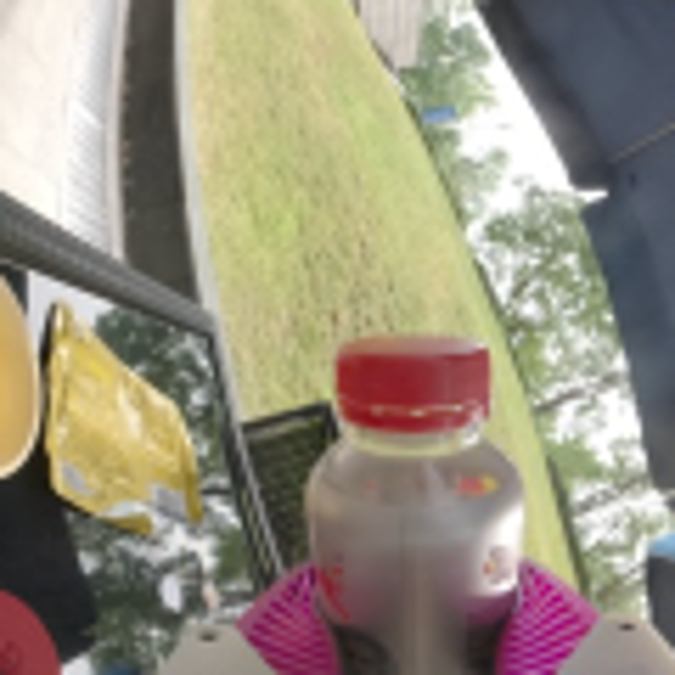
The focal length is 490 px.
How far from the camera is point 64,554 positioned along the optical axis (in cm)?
24.0

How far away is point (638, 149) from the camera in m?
1.513

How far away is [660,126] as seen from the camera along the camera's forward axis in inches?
53.98

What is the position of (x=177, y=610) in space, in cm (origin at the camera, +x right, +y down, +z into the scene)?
(-13.8, 21.9, 34.2)

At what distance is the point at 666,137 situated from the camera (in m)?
1.360

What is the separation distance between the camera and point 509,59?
1.833 metres

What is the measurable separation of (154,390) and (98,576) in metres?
0.207

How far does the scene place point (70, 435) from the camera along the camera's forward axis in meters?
0.286

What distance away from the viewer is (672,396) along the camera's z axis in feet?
5.012

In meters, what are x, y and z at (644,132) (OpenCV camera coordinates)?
(1.113, -0.789, 1.459)

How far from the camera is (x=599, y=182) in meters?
1.694

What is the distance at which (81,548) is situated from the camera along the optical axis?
258mm

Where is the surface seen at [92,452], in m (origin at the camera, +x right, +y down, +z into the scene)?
(-0.174, 0.078, 0.309)

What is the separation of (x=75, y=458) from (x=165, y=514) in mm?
132
